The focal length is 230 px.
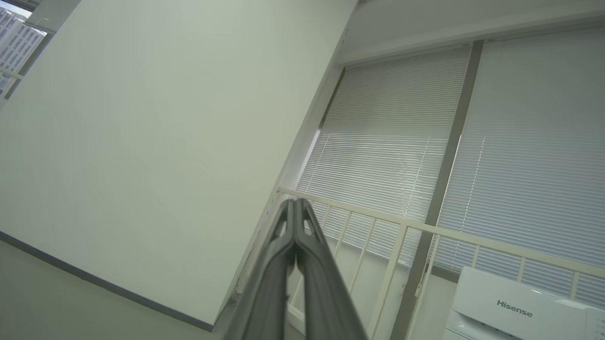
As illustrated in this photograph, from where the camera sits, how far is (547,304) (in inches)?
16.54

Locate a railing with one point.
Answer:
(401, 232)

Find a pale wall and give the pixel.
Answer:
(156, 141)

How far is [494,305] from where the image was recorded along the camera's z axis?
0.458 metres

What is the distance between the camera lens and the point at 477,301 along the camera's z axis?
0.475 metres
